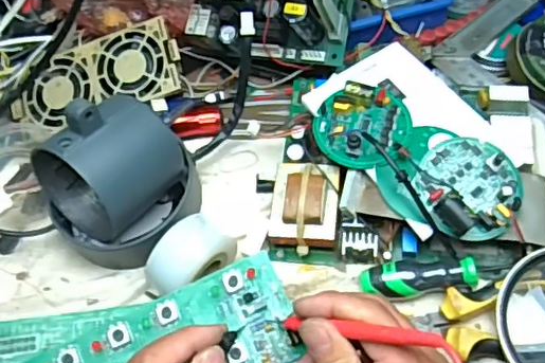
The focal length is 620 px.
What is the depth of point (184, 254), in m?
0.42
